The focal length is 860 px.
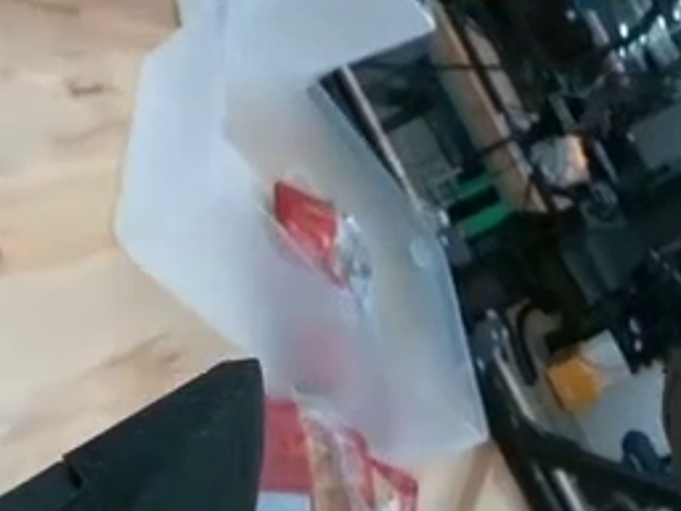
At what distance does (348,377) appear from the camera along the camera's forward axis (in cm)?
46.2

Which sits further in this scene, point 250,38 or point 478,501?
point 478,501

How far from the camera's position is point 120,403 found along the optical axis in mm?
333

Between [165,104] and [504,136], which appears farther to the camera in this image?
[504,136]

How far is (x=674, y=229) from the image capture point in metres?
0.704

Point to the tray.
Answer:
(298, 213)

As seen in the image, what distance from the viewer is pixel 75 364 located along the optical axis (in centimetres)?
31.9

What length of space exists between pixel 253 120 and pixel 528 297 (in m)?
0.310

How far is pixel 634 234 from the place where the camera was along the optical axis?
2.345ft

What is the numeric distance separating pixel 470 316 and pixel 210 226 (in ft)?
1.206

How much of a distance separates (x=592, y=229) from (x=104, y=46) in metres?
0.434

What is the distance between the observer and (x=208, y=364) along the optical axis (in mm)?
403

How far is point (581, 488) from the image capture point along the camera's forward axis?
85.2 centimetres

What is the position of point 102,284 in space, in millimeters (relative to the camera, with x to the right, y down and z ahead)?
(-97, 12, 357)

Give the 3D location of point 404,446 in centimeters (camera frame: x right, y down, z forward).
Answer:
(3.8, 11.3, 50.8)

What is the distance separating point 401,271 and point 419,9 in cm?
17.2

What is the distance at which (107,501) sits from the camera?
7.2 cm

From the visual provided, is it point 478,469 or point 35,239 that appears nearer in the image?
point 35,239
